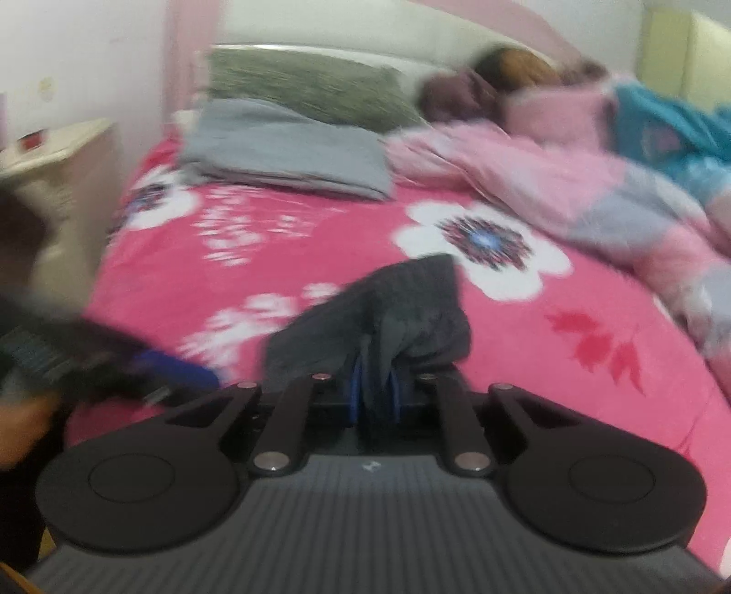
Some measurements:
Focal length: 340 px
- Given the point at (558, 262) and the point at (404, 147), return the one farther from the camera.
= point at (404, 147)
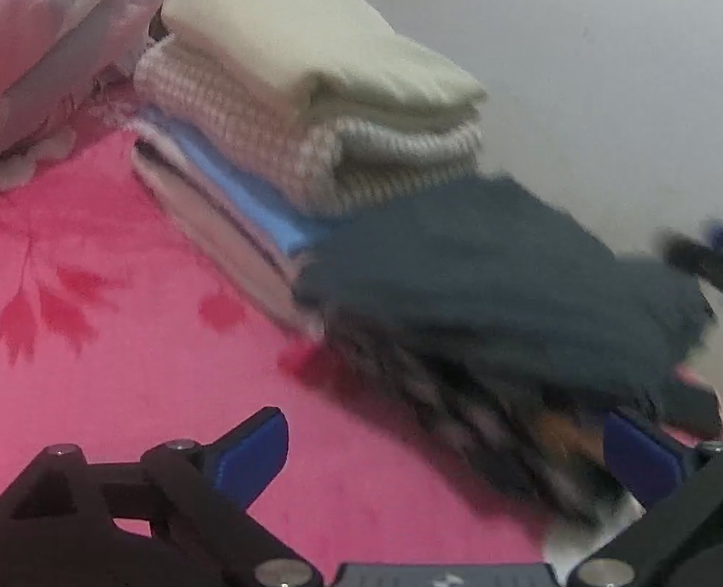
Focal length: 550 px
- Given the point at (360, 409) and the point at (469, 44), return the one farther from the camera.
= point at (469, 44)
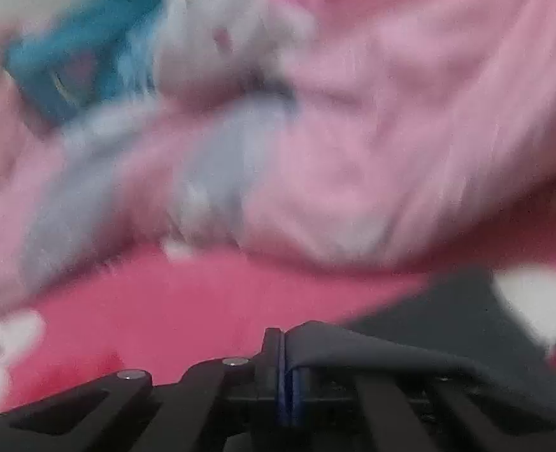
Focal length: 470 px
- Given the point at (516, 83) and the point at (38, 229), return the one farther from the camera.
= point at (38, 229)
